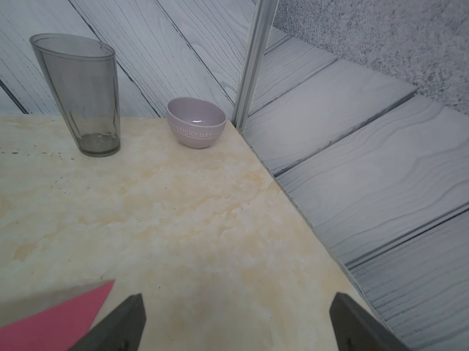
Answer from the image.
- distance from camera to the pink triangle at (51, 330), in cm?
- 16.2 cm
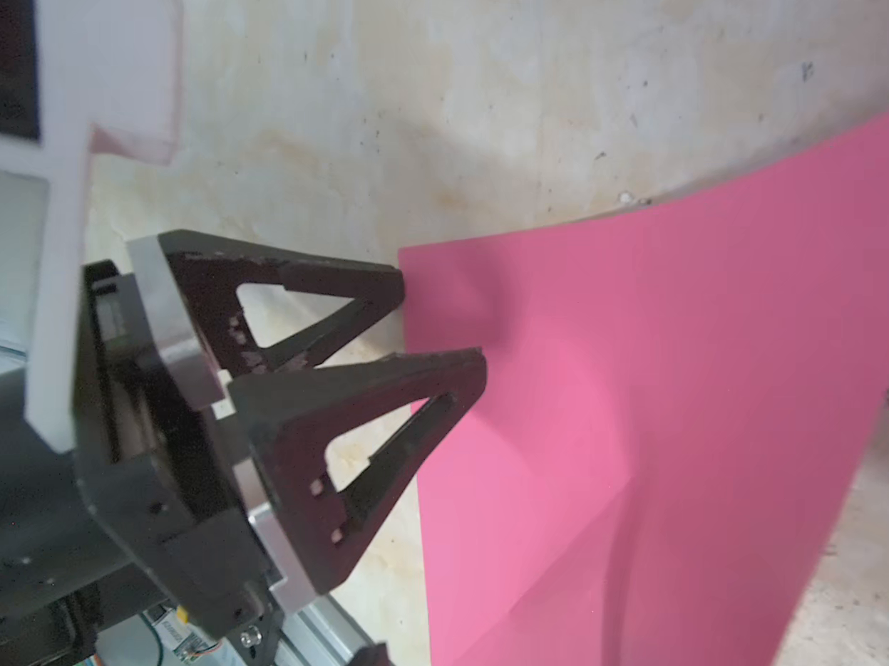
- distance from camera to the paper at (690, 334), in cm?
- 14.6 cm
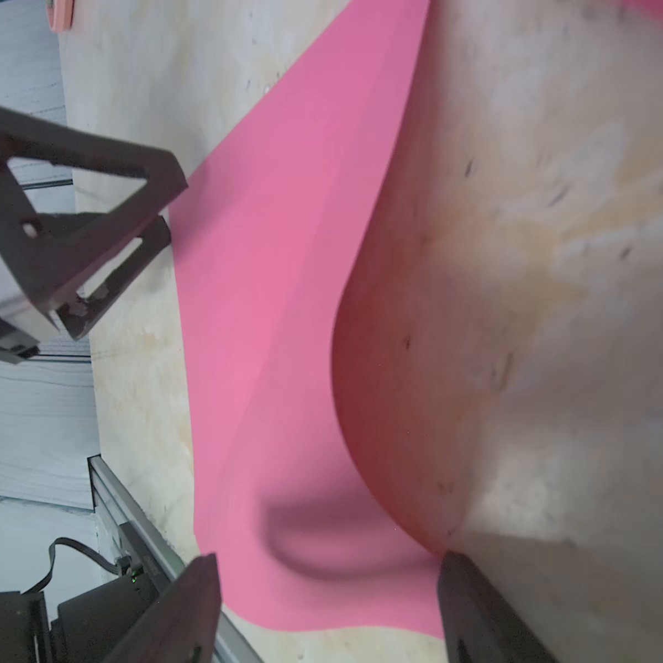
- distance from camera to the pink paper at (320, 564), in cm?
- 13.1 cm
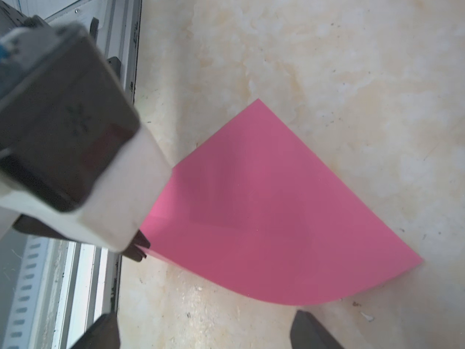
- distance from camera to the pink paper at (254, 219), in cm?
- 22.0 cm
